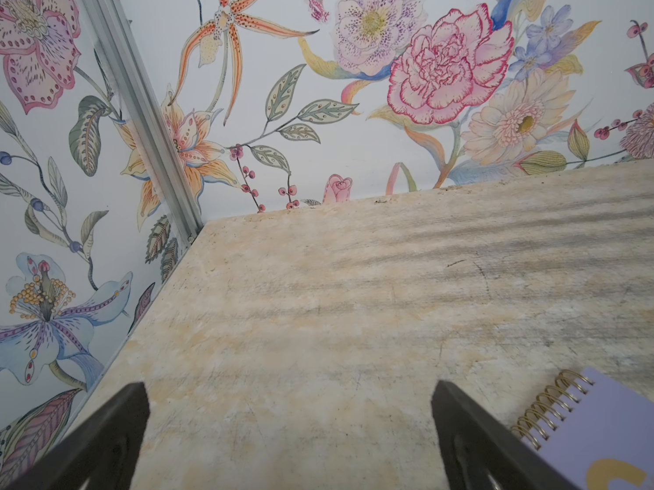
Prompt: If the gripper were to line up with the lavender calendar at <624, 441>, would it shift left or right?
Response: Right

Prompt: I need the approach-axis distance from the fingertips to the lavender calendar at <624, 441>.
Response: 3.4 centimetres

